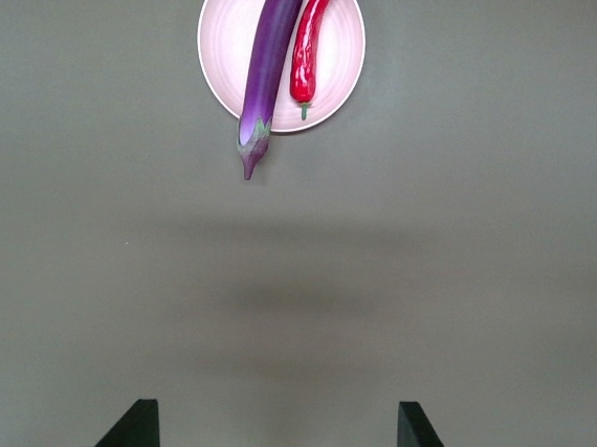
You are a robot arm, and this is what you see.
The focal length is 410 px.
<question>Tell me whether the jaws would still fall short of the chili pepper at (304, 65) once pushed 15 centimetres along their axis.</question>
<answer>Yes</answer>
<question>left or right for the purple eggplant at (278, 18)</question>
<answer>left</answer>
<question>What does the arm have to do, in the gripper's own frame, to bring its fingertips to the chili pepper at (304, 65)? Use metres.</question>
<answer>right by 0.008 / up by 0.258 / forward by 0.336</answer>
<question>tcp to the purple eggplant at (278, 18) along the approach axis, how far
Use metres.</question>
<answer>0.313</answer>
